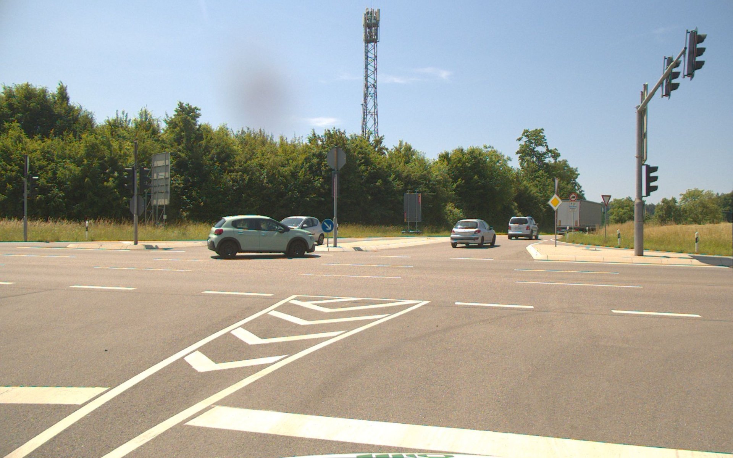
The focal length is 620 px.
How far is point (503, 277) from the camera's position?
16826 mm

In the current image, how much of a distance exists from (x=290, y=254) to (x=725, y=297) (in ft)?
47.0

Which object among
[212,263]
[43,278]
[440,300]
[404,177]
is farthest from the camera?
[404,177]

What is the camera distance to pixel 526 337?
28.5ft

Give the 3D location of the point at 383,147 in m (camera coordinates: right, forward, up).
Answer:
(1.28, 71.95, 8.64)

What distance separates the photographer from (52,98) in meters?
56.9

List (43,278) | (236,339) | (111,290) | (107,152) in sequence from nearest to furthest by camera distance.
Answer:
(236,339)
(111,290)
(43,278)
(107,152)

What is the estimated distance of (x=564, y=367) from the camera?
6701mm

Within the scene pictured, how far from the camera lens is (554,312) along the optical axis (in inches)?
428

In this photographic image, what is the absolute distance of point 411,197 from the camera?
62472 millimetres

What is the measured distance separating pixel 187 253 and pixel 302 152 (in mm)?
38170

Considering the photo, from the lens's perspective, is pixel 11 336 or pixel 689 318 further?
pixel 689 318

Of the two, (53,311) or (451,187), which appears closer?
(53,311)

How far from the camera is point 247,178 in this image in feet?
186

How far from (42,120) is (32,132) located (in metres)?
1.60

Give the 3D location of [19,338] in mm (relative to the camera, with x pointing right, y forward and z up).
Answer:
(-4532, 7913, -1388)

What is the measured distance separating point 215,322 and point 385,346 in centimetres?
295

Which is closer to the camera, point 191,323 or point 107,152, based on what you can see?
point 191,323

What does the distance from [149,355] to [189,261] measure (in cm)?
1483

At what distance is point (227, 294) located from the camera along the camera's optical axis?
12849 millimetres

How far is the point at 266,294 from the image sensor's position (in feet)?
41.8

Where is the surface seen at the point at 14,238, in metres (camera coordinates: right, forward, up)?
(-18.77, 32.36, -0.65)

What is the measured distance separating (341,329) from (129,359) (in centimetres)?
305
